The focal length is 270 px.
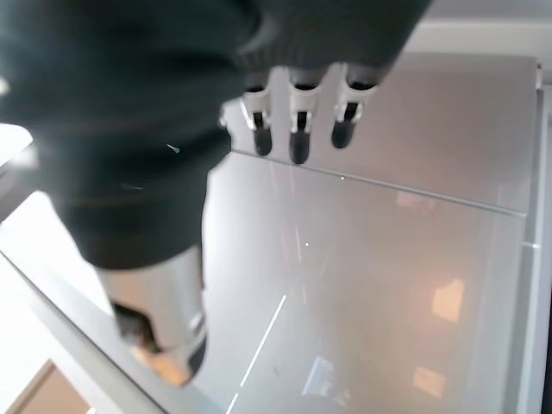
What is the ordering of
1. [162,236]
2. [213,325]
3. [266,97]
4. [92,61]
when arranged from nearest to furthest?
1. [92,61]
2. [162,236]
3. [266,97]
4. [213,325]

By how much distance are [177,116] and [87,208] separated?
3.0 centimetres

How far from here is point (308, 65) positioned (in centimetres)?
7.3

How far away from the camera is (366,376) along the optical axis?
317mm

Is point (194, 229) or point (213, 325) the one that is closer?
point (194, 229)

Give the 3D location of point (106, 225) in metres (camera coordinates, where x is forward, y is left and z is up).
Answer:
(0.066, 0.038, -0.001)

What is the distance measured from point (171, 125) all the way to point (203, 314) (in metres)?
0.064

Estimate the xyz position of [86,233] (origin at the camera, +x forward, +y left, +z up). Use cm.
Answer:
(6.7, 4.3, -0.3)

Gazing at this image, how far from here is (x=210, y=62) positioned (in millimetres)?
56

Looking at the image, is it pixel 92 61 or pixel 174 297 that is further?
pixel 174 297

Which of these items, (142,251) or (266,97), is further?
(266,97)

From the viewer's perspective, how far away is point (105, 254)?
2.78 inches

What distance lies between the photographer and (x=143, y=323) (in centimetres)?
8.2

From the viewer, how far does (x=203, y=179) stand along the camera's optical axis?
0.070 metres

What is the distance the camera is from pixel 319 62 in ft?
0.242

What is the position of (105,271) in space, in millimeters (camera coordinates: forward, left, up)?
(73, 42, -14)

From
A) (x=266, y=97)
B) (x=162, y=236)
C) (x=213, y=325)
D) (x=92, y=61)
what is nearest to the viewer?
(x=92, y=61)

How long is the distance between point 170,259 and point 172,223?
0.011 m

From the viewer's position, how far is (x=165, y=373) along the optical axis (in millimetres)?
96

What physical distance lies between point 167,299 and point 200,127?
1.99 inches

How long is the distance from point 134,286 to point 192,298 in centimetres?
1.8

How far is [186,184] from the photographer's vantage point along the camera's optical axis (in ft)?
0.220
